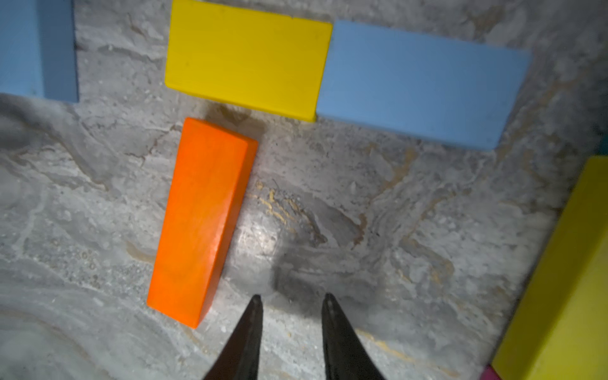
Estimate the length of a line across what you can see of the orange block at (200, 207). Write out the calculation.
Physical size ≈ 8.7 cm
Edges: (170, 317), (223, 128)
Size in pixels = √((223 - 170)² + (317 - 128)²) = 196 px
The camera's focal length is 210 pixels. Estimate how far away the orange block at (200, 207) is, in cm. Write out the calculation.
Depth = focal length · physical size / size in pixels = 210 · 8.7 / 196 = 9.3 cm
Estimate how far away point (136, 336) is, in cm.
12.8
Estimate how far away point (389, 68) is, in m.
0.070
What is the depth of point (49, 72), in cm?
9.5
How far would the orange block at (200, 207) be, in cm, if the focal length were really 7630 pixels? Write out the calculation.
Depth = focal length · physical size / size in pixels = 7630 · 8.7 / 196 = 338.7 cm
